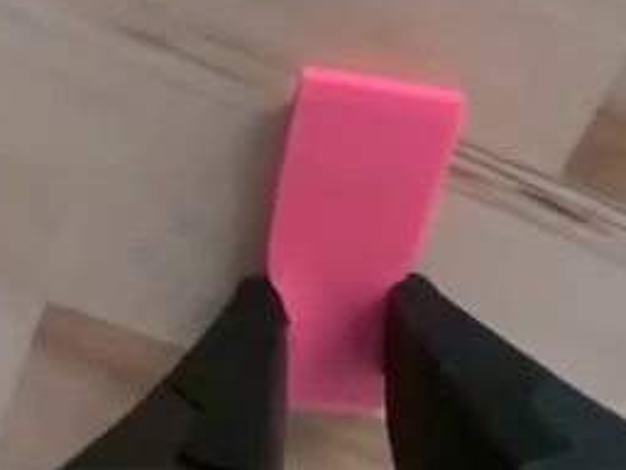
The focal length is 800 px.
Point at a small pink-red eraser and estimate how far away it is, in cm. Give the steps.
Location: (372, 126)
Endpoints: (269, 225), (417, 258)
Size in the image = sqrt((417 - 269)^2 + (258 - 225)^2) = 152 px
Actual size ≈ 1.9 cm
Distance from the camera = focal length * actual size / size in the image = 800 * 1.9 / 152 = 10.0 cm
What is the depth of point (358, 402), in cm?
10.8
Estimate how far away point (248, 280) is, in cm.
10.4
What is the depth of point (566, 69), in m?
0.095
